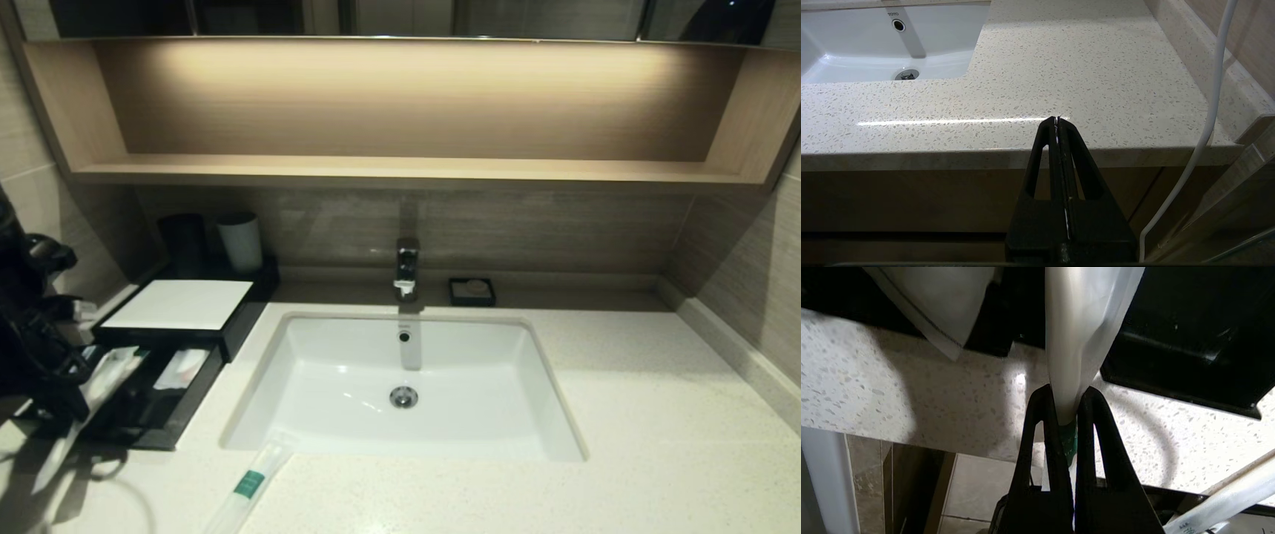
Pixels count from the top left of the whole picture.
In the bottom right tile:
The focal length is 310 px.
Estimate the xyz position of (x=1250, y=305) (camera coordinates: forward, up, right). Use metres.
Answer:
(0.154, 0.047, 0.106)

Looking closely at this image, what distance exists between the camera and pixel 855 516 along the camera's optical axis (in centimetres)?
70.3

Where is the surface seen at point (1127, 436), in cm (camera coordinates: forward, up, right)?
(22.1, -2.5, 6.5)

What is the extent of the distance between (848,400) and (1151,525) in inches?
7.63

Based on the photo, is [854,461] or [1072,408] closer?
[1072,408]

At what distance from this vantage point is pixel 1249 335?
15.7 centimetres

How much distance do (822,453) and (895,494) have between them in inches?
11.72

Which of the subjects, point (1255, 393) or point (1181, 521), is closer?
point (1255, 393)

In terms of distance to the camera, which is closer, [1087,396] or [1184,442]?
[1087,396]

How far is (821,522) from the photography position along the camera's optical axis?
68.8 centimetres

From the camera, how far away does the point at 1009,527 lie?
7.5 centimetres

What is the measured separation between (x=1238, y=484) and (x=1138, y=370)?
18.3 cm

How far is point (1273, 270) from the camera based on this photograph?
0.143 metres

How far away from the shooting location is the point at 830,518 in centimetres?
68.6

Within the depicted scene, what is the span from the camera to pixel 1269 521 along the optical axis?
471 millimetres

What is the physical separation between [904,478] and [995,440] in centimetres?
77.3

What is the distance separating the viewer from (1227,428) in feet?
0.720
